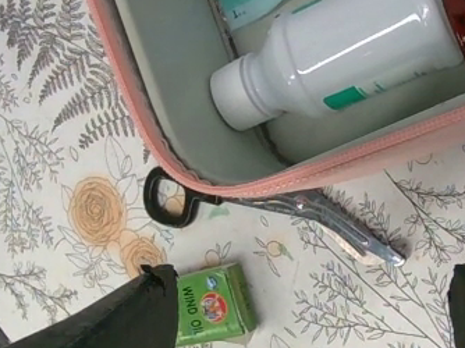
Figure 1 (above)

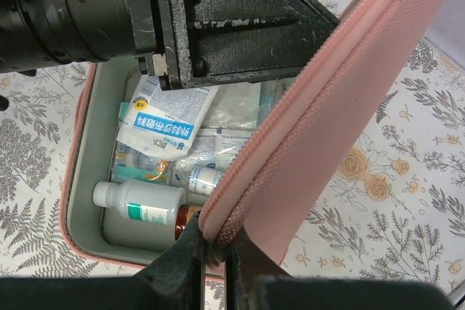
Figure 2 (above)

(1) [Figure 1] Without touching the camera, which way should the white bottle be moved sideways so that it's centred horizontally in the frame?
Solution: left
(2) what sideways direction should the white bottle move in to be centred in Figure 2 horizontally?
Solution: right
